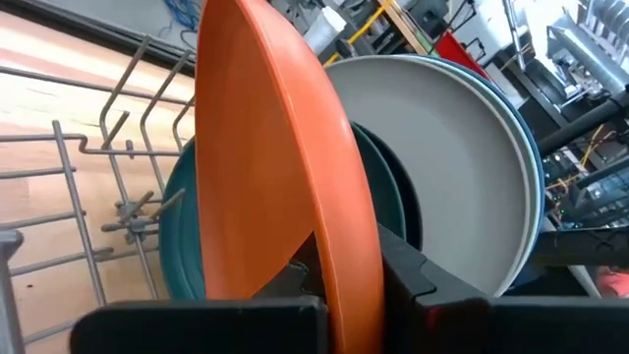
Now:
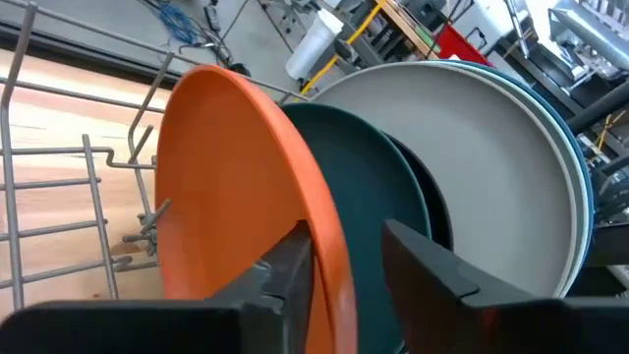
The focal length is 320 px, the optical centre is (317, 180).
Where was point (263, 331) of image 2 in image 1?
on the gripper
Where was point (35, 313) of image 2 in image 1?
on the gripper
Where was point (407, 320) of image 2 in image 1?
on the gripper
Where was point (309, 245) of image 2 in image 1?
on the gripper
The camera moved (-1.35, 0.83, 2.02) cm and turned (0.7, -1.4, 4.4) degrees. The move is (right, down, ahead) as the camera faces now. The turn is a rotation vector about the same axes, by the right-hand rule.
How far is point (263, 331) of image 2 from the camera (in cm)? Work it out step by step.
Same point in image 1: it moves with the camera, so can't triangulate
Depth by eye ≈ 4.7 cm
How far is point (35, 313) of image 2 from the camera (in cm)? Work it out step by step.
Same point in image 1: it moves with the camera, so can't triangulate
Depth by eye ≈ 3.6 cm
